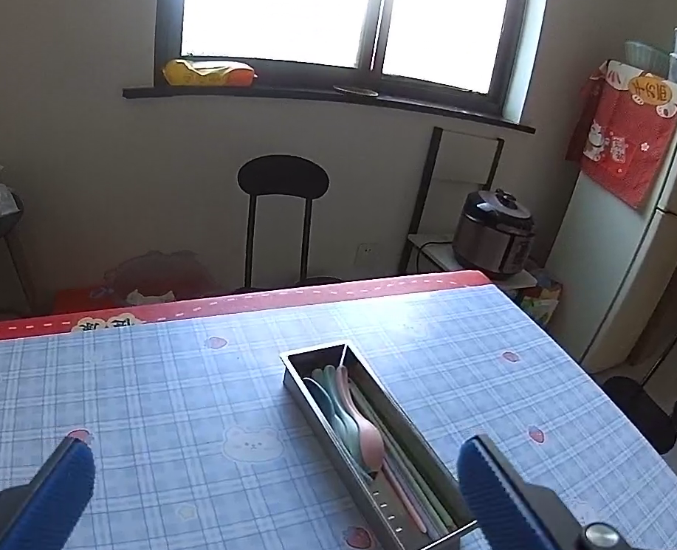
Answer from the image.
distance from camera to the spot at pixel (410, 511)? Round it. The spot at pixel (410, 511) sits about 0.42 m away.
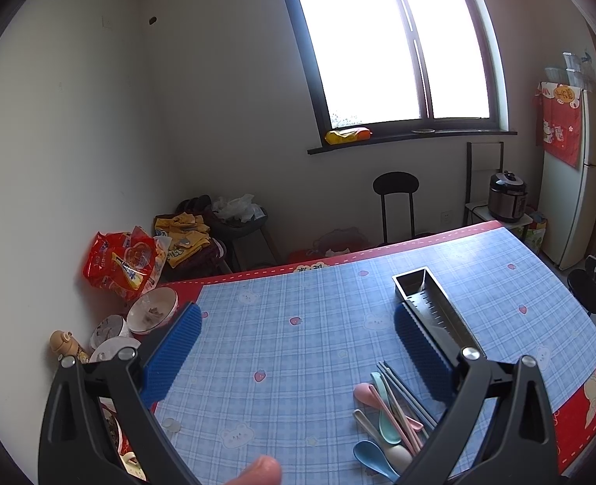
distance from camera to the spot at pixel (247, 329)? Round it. The spot at pixel (247, 329) sits about 0.56 m away.
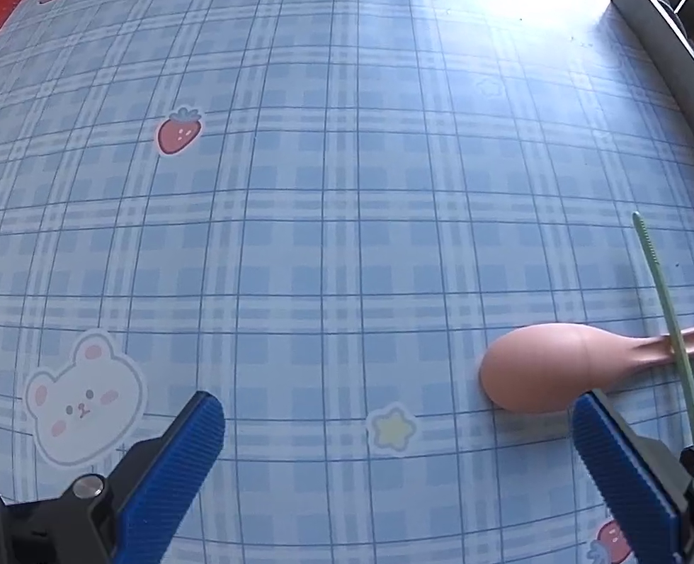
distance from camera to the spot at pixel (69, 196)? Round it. The spot at pixel (69, 196) sits about 0.20 m away.
